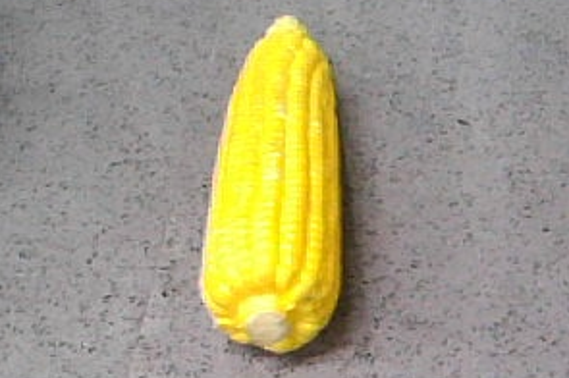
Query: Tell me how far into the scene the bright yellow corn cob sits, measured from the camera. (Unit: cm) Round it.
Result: approximately 31 centimetres
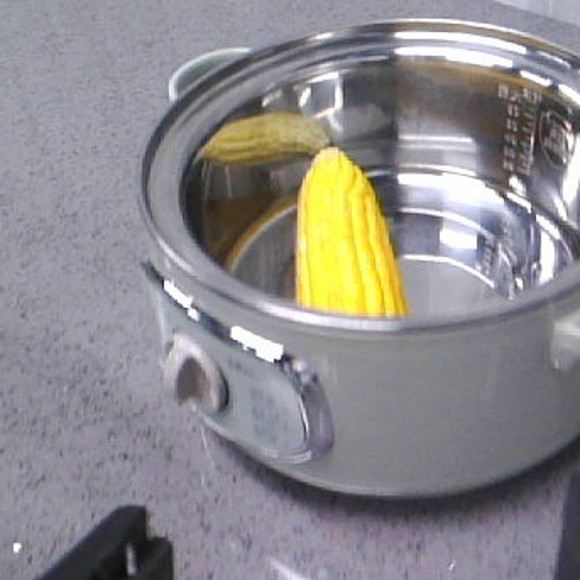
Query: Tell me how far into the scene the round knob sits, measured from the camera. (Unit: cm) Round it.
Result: approximately 36 centimetres
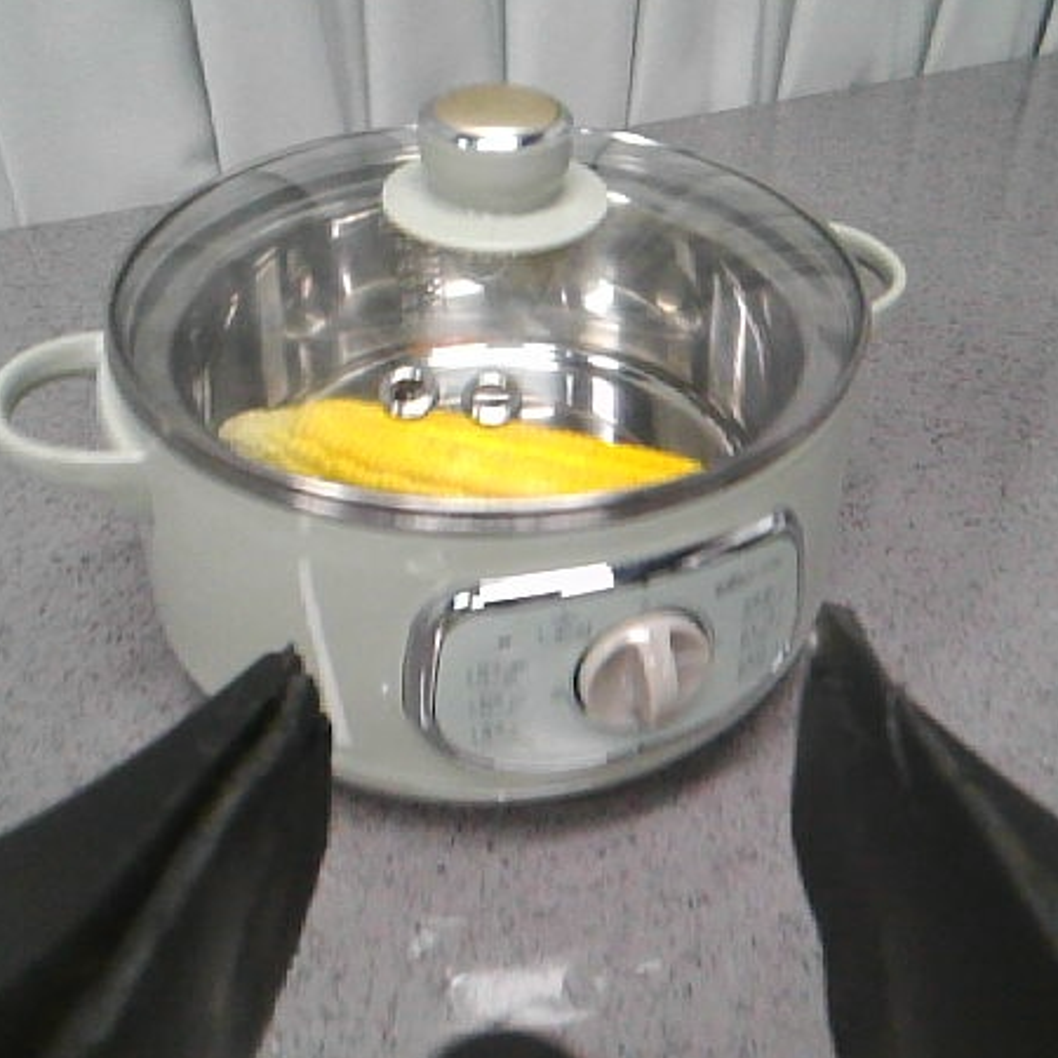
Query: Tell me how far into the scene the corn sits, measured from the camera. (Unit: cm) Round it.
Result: approximately 38 centimetres
